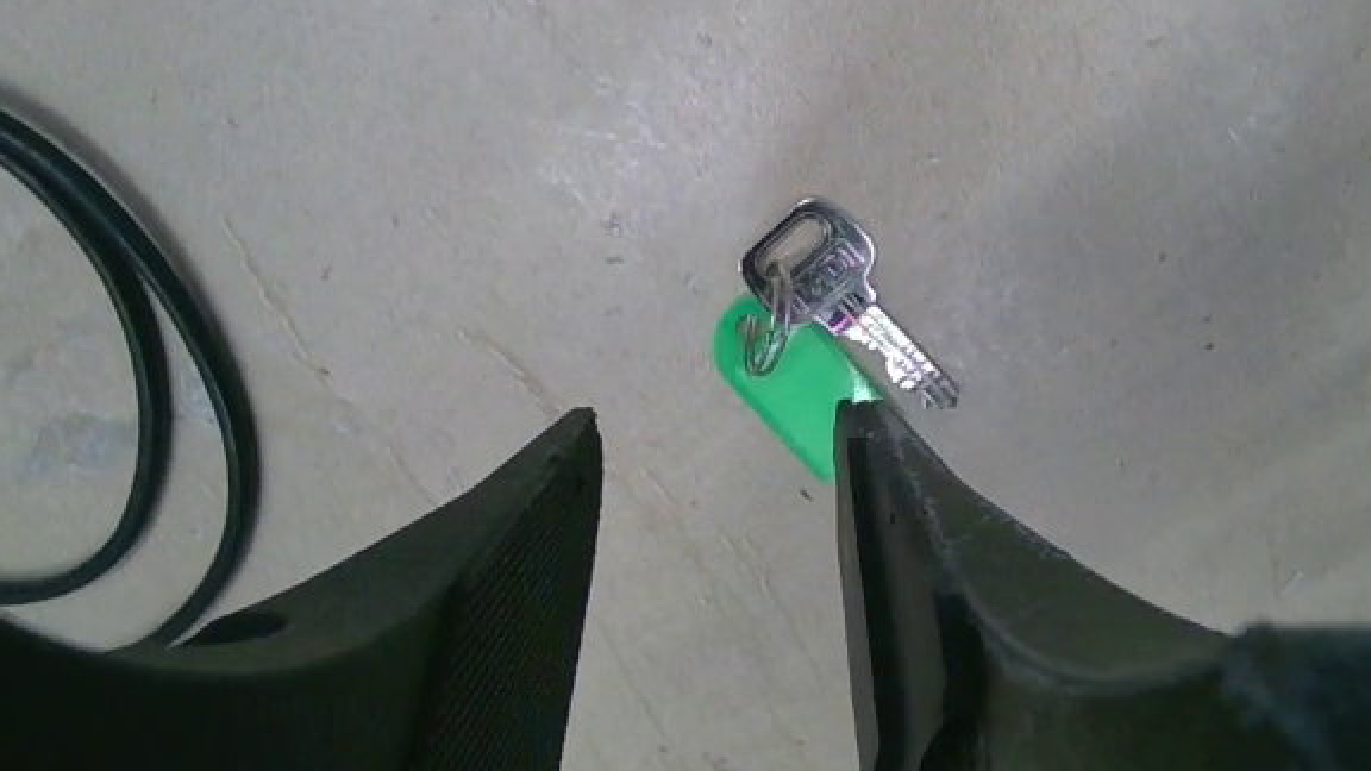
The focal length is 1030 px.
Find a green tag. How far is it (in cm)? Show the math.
Location: (781, 398)
Endpoints: (759, 416), (836, 342)
Span in the image = sqrt((836 - 759)^2 + (416 - 342)^2) = 107 px
Physical span ≈ 2.2 cm
Distance from the camera = focal length * physical span / span in the image = 1030 * 2.2 / 107 = 21.2 cm
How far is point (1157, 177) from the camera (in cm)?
18.9
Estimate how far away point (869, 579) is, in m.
0.125
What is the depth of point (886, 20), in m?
0.185
